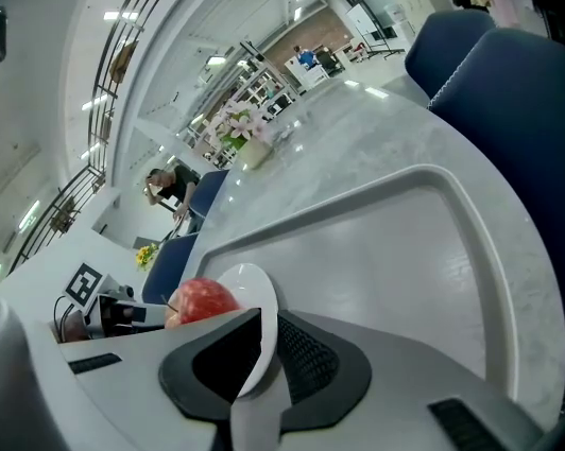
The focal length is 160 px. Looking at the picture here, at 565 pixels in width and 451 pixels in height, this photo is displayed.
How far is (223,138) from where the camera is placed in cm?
42.8

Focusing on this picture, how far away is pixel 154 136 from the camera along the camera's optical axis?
7.081 ft

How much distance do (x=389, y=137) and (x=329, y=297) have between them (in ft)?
0.704

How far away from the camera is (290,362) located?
7.9 cm

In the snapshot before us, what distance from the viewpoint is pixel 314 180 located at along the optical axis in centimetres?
24.1

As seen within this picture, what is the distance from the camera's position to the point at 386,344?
85 millimetres

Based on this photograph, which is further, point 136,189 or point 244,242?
point 136,189

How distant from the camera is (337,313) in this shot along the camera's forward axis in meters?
0.106

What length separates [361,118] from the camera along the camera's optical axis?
9.83 inches

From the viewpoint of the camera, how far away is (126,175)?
299.4 cm

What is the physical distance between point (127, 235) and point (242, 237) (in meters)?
5.019

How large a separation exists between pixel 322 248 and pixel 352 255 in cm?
3.0

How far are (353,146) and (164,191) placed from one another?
185.4cm

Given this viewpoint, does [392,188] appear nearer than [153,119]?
Yes

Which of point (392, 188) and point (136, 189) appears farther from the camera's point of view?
point (136, 189)

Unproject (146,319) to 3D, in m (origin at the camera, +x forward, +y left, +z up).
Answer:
(0.134, 0.161, -0.113)

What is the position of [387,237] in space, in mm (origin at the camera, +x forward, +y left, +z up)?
(112, -80, -8)

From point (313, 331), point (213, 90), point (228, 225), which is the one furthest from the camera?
point (213, 90)

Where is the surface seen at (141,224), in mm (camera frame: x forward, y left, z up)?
(3514, 3896, 64)

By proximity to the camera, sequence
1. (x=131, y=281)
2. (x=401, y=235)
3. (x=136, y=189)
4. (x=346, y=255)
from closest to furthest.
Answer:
(x=401, y=235)
(x=346, y=255)
(x=131, y=281)
(x=136, y=189)

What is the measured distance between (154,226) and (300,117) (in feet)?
16.346

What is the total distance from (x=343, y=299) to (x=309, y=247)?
6.1 cm

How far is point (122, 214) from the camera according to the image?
3.125m
